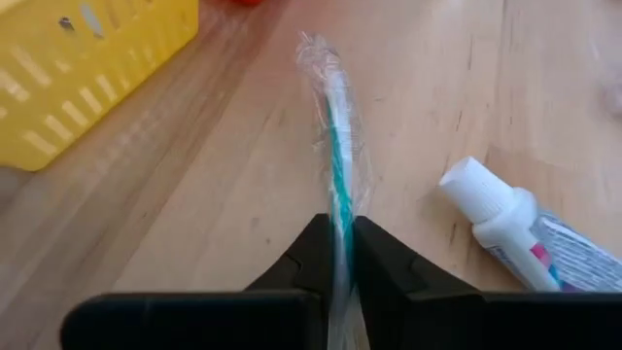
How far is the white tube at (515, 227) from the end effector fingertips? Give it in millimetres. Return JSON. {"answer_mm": 54}
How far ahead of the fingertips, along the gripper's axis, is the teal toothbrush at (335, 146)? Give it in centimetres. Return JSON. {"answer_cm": 1.9}
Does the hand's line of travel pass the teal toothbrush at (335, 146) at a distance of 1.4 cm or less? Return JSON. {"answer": false}
